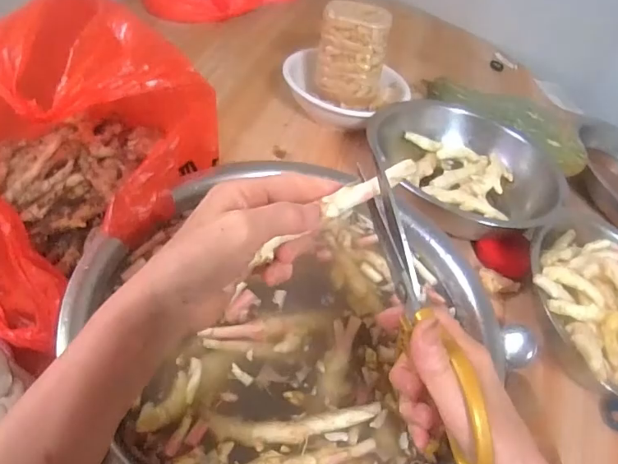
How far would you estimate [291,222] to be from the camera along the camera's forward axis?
1.016 feet

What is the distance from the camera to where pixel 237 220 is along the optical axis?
292 millimetres

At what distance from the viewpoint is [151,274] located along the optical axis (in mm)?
287

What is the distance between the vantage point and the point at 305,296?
446mm

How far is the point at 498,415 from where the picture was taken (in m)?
0.278

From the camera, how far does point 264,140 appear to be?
710 mm

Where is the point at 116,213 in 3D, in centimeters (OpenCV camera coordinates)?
(-16.8, -2.0, 42.7)

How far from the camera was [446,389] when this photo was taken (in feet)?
0.895

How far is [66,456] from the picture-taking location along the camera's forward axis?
26.6cm

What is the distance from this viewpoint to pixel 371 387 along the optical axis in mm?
398
